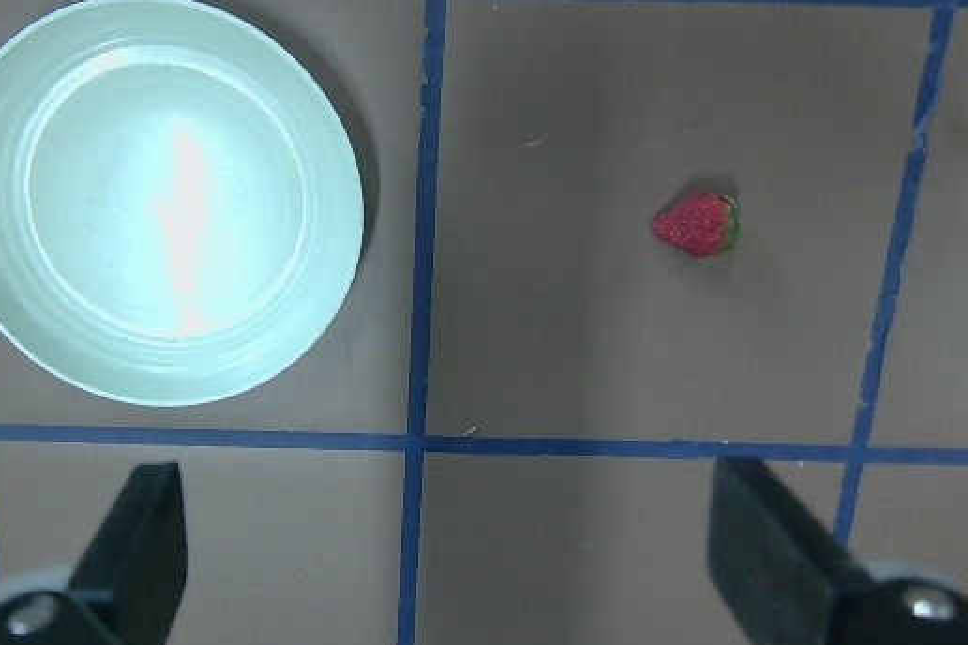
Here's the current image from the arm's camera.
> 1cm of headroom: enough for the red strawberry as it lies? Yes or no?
no
